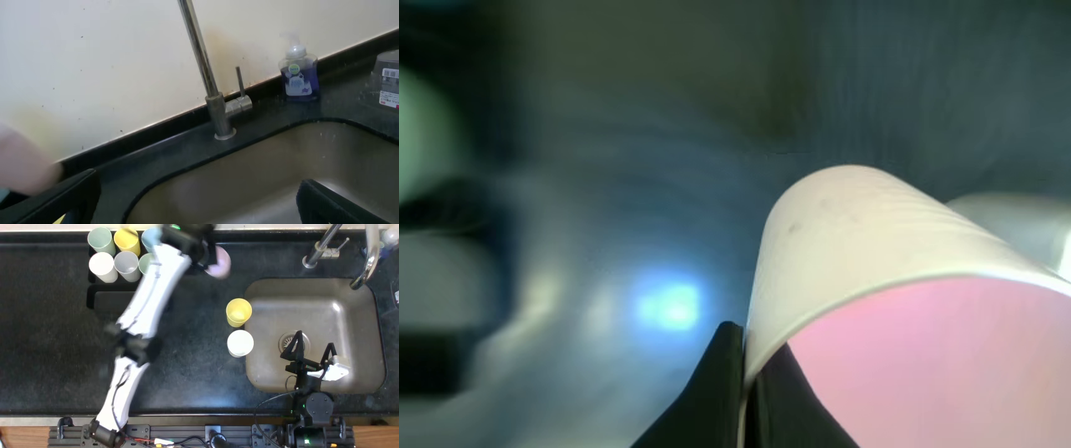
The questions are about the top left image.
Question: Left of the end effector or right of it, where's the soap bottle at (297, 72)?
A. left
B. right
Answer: B

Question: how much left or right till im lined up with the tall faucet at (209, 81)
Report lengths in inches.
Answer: Right by 0.6 in.

